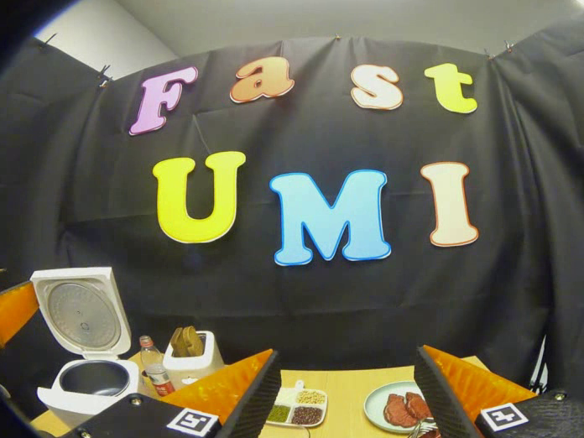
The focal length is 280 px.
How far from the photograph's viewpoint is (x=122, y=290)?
0.82 meters

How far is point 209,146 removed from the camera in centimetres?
82.4

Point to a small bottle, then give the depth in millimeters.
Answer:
(151, 368), 464 millimeters

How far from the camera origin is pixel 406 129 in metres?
0.78

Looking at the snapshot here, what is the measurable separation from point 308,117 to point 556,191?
0.87m

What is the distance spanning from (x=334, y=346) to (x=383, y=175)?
2.011ft

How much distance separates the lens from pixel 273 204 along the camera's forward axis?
0.79m

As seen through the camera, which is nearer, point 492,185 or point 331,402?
point 331,402

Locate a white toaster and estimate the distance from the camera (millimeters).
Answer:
(193, 365), 472 millimeters

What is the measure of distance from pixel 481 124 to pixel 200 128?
99.9cm

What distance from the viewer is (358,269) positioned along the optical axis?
2.446 ft

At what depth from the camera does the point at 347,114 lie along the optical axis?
799 millimetres

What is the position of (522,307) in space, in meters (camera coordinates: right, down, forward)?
(0.748, 0.324, 0.598)

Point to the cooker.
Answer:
(86, 385)

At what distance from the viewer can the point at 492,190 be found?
72.5 centimetres

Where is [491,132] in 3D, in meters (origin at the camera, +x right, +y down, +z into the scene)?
(0.715, -0.397, 0.754)

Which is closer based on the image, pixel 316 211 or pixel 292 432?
pixel 292 432

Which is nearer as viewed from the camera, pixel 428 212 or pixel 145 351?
pixel 145 351

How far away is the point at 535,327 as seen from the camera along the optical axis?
539mm

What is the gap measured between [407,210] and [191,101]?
0.86 metres
